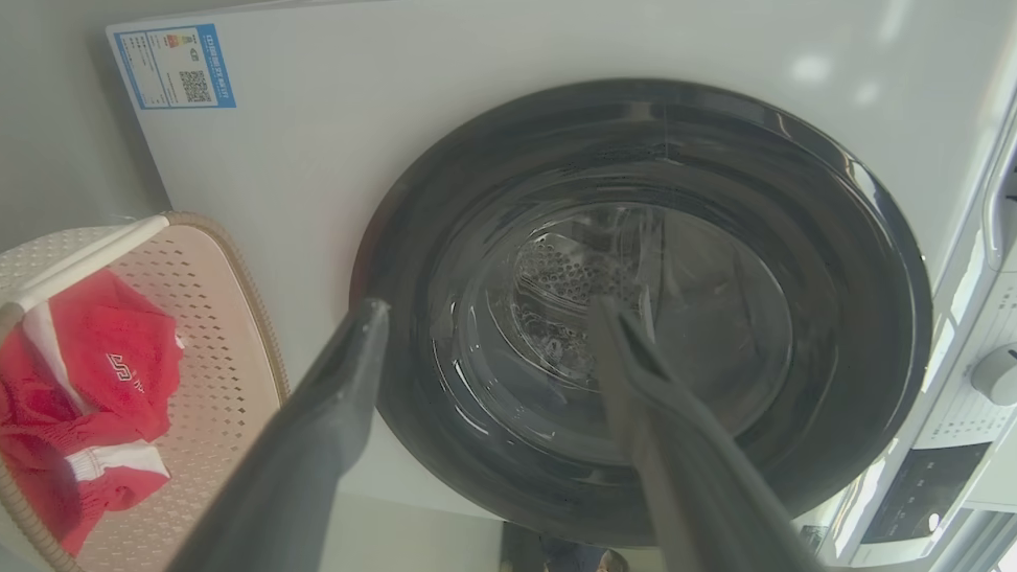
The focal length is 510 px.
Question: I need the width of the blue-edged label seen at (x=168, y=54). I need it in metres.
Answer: 0.067 m

